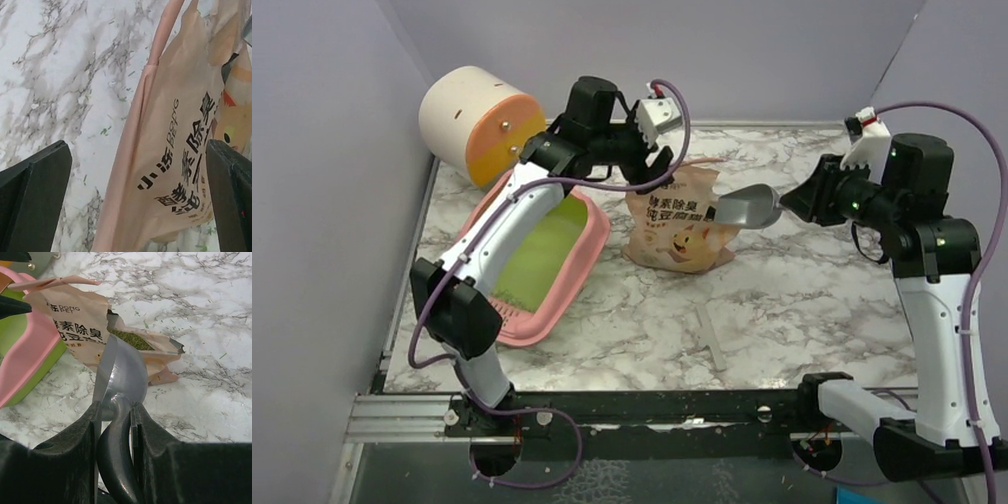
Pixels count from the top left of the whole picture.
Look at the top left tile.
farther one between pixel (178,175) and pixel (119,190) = pixel (178,175)
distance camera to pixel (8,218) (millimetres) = 88
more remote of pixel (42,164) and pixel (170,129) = pixel (170,129)
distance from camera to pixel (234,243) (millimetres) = 100
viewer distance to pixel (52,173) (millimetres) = 124
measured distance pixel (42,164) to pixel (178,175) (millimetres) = 119
